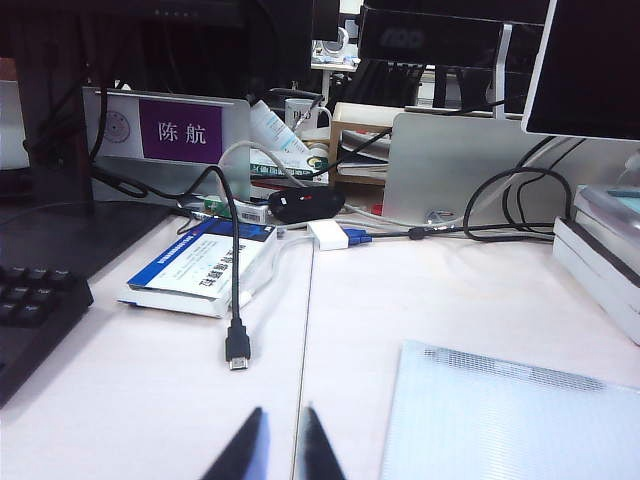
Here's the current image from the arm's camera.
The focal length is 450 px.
What's the distance from the claw tips to the keyboard seen at (30, 310)? I need it in m. ~0.346 metres
How far away along the pointing direction is the bag seen at (510, 421) from the gripper fingertips? I need it in m. ~0.167 metres
How far to go forward till I'm level with the booklet seen at (199, 265)? I need it in m. ~0.334 metres
In image terms, is the bag seen at (510, 421) left of the end effector? no
teleop check: sideways distance from claw to the booklet seen at (199, 265)? I need it in m. left: 0.128 metres
